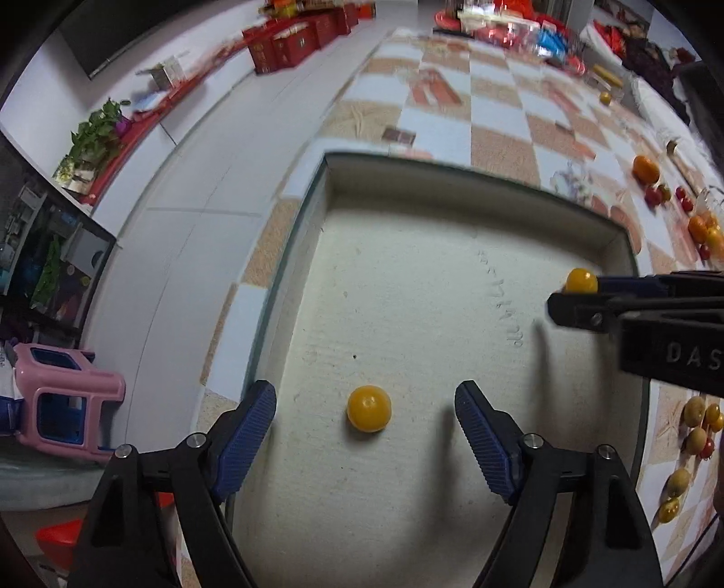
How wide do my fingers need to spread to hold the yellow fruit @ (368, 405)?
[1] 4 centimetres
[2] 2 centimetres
2
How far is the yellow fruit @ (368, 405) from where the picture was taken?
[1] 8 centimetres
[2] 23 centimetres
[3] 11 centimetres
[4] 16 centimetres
3
